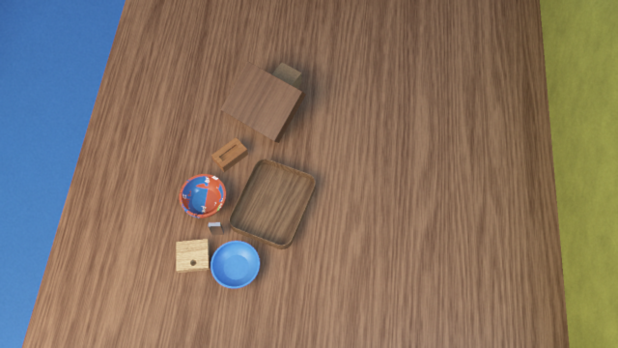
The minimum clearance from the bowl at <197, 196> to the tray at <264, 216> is 0.8 inches.
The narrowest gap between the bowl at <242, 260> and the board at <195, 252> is 0.3 inches.
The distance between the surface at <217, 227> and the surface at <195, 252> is 2.6 inches.
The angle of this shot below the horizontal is 65°.
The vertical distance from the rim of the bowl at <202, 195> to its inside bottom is 1.1 inches.
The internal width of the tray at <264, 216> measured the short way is 5.0 inches.
